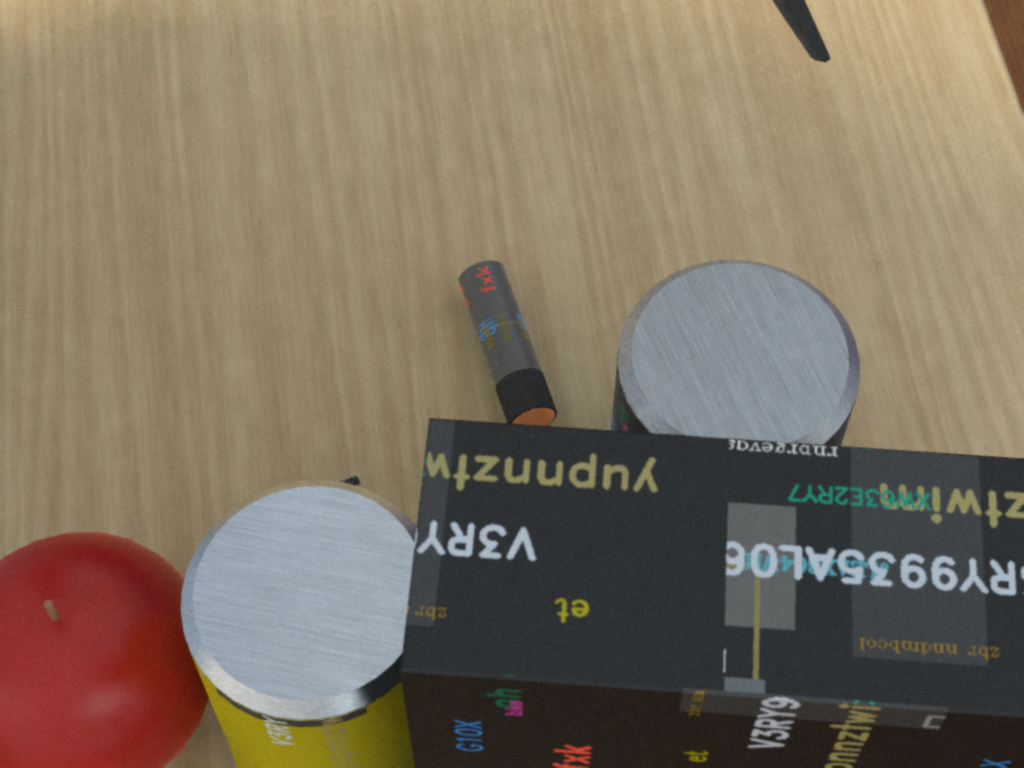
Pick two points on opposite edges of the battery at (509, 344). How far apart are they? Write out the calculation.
True span ~ 1.8 cm
Opposite edges: (483, 354), (529, 338)
Apparent span = sqrt((529 - 483)**2 + (354 - 338)**2) = 49 px
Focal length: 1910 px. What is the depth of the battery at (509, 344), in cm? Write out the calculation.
Distance = focal length * true span / apparent span = 1910 * 1.8 / 49 = 70.2 cm
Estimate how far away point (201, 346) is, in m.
0.71
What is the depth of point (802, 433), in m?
0.57
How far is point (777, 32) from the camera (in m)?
0.78
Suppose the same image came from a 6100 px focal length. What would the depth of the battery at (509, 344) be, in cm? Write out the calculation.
Distance = focal length * true span / apparent span = 6100 * 1.8 / 49 = 224.1 cm
